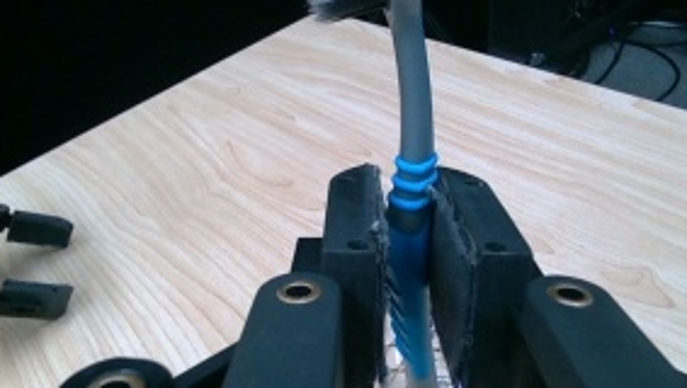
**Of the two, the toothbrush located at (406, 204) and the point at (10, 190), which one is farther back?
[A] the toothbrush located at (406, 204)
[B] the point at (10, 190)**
[B] the point at (10, 190)

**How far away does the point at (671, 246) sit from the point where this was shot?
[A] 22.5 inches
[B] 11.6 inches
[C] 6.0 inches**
[B] 11.6 inches

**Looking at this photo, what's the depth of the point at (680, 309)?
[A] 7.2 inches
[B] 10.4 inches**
[B] 10.4 inches

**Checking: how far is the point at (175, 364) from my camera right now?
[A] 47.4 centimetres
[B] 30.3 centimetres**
[B] 30.3 centimetres

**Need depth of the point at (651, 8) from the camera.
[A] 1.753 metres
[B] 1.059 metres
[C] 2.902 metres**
[A] 1.753 metres

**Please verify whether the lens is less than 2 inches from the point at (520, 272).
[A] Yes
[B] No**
[B] No

